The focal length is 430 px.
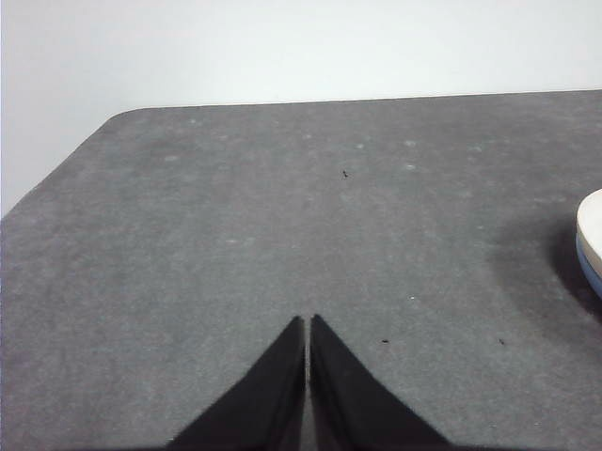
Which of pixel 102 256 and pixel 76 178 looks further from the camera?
pixel 76 178

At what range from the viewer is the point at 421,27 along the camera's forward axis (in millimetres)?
644

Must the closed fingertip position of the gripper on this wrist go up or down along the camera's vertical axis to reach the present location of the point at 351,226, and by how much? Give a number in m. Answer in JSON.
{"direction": "up", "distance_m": 0.029}

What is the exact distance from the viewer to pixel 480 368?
0.253 metres

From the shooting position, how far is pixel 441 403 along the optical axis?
0.234m

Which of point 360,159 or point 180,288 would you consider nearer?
point 180,288

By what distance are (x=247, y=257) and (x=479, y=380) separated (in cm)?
19.1

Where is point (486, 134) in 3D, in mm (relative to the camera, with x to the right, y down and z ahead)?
(234, -120, 562)

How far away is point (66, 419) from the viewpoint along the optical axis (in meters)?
0.232

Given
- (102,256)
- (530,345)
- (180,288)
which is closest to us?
(530,345)

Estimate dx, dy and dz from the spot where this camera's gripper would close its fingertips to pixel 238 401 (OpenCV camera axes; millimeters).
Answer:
(-14, 3, -44)

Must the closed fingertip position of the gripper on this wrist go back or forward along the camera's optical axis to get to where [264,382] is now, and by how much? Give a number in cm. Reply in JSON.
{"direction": "back", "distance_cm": 3.8}

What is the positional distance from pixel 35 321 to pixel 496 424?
29.6cm

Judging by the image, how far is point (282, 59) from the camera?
663 millimetres

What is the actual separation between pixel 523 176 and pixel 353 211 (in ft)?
0.651

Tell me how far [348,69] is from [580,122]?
339mm

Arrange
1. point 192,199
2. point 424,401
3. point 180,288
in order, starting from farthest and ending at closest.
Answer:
point 192,199 → point 180,288 → point 424,401

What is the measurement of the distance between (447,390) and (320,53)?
55.5cm

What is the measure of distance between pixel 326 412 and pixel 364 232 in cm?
29.4

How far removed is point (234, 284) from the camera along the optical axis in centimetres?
32.2

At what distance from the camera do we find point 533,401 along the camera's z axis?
23.4 centimetres

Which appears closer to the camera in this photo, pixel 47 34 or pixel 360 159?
pixel 360 159

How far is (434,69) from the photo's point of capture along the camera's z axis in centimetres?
67.7

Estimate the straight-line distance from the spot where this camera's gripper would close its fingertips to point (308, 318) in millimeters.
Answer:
171

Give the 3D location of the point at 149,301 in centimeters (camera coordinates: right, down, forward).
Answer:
(-11.5, 5.4, 30.9)

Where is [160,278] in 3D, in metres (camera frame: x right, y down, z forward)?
(-0.114, 0.041, 0.331)

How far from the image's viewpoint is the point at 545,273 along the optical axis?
0.323 meters
